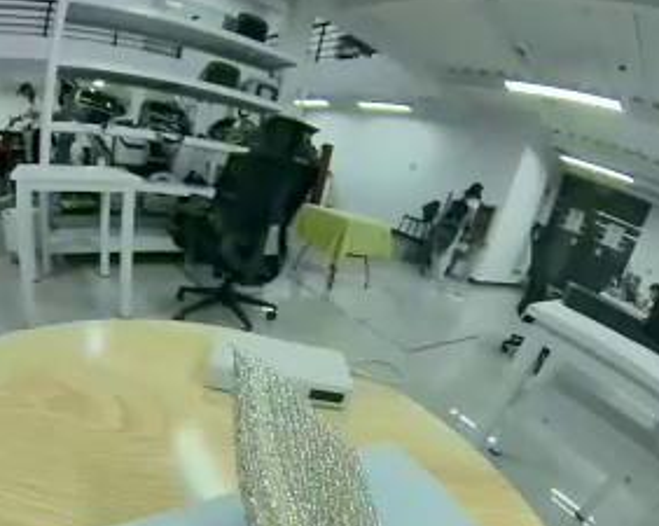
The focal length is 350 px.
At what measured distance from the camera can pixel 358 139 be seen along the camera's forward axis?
7451 millimetres

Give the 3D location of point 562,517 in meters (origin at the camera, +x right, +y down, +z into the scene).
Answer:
(1.085, 1.050, 1.160)

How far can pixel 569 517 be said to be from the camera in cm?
116.3

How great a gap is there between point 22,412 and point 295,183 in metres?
1.759

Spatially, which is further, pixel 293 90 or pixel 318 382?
pixel 293 90

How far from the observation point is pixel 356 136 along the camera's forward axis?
7483 mm

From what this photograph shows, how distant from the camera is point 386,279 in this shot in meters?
4.600

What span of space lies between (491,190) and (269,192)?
5036mm

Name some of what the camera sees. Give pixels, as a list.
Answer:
- white box (290, 375)
- cloth (302, 473)

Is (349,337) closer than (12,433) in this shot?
No

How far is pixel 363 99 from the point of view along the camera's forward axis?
7180 millimetres

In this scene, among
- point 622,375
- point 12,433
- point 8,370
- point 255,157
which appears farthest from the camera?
point 255,157

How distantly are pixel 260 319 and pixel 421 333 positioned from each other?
1.440 m

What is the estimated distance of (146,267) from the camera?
2808 mm

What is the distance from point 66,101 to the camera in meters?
2.173

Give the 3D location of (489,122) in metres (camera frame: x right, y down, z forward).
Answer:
(2.647, -2.433, 5.864)

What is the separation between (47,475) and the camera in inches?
6.32

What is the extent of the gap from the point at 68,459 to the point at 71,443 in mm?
16
